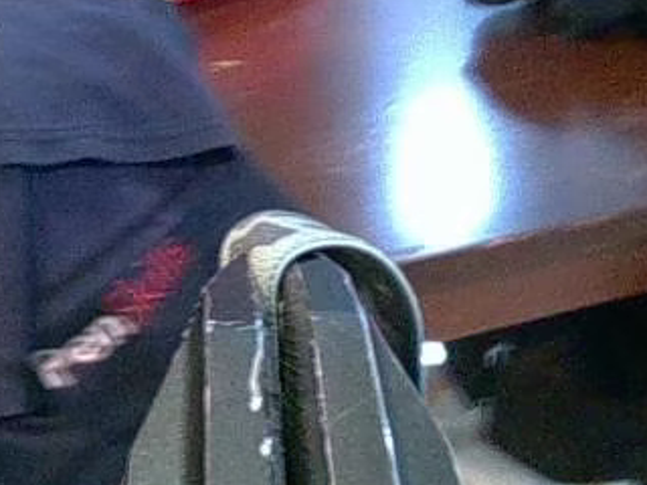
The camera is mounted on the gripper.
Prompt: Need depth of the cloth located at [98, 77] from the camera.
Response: 323 millimeters

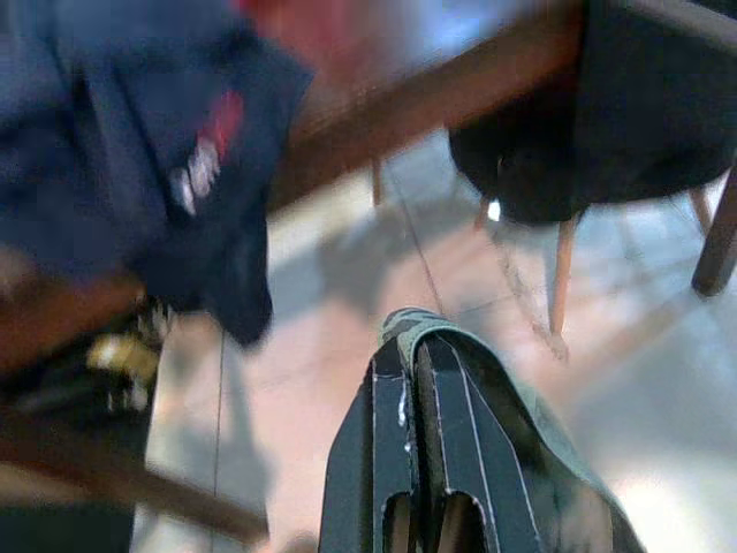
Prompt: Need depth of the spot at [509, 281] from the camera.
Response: 977 millimeters

